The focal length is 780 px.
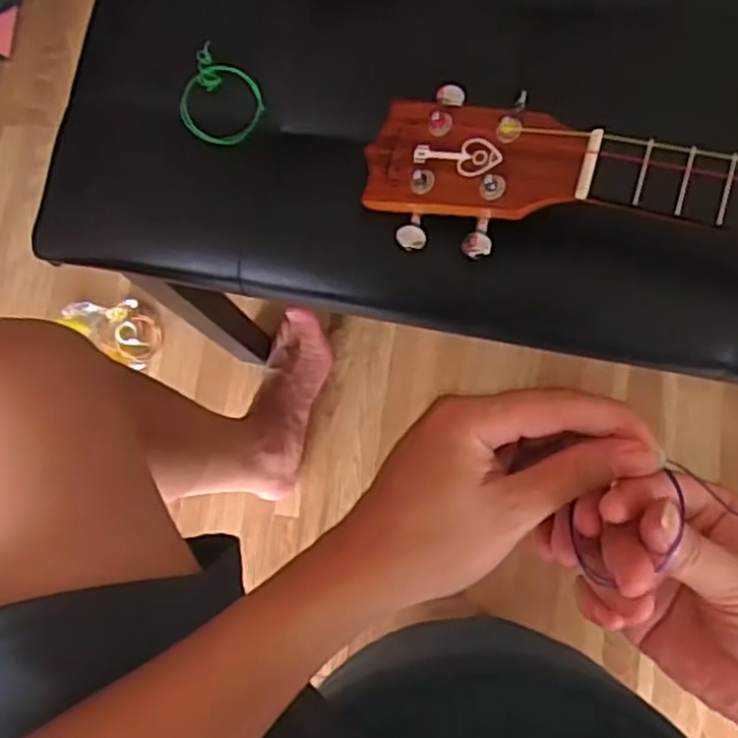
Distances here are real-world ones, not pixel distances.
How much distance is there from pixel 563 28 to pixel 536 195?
0.471ft

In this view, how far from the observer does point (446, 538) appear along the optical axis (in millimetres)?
299

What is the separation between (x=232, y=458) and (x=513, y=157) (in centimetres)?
45.1

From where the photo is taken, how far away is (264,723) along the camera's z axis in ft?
1.069

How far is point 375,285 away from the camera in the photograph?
17.86 inches

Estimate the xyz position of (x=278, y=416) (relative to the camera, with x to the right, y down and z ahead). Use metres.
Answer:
(-0.098, 0.051, 0.839)

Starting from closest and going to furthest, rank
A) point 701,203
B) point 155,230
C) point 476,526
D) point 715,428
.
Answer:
point 476,526 < point 701,203 < point 155,230 < point 715,428

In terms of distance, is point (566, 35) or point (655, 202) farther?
point (566, 35)

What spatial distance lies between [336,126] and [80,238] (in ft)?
0.572

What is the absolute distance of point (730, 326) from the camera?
426 mm

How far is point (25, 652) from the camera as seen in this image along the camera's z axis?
1.195ft

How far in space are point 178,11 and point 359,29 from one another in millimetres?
113

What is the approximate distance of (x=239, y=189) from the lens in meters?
0.465

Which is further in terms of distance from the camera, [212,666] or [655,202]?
[655,202]

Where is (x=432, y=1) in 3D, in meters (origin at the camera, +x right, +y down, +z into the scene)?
(0.039, -0.227, 0.478)

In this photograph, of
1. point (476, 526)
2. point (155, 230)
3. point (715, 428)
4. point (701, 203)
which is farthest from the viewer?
point (715, 428)

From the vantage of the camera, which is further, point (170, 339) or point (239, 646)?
point (170, 339)

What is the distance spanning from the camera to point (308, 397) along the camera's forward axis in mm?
877

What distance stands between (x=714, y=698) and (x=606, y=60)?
35.1cm

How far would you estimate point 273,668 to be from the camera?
31.1 cm

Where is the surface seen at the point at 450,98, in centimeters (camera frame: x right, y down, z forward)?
(4.8, -15.8, 45.3)

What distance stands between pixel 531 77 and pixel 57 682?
16.50 inches

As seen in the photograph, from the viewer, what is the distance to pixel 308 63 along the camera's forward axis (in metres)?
0.477
